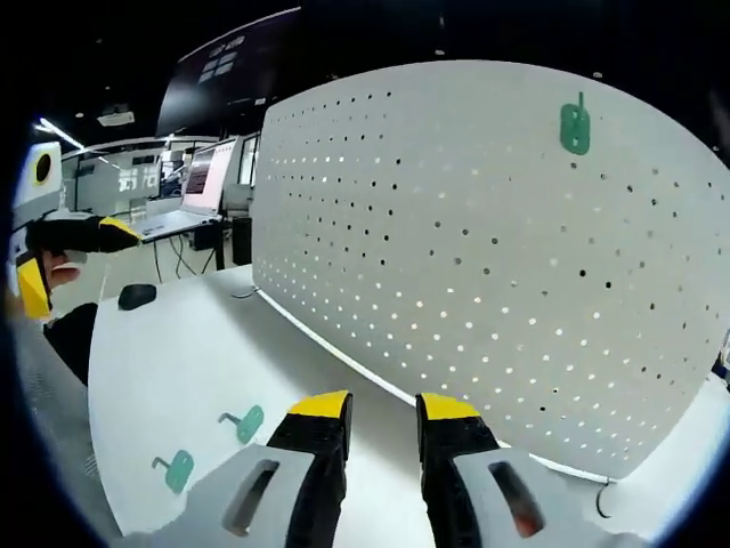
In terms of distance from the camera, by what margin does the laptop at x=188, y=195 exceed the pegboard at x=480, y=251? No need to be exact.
0.45m
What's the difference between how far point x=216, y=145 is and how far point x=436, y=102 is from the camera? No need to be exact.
0.39m
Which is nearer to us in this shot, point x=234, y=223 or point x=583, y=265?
Point x=583, y=265
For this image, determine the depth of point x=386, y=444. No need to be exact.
0.20m
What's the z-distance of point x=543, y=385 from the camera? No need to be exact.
0.16m
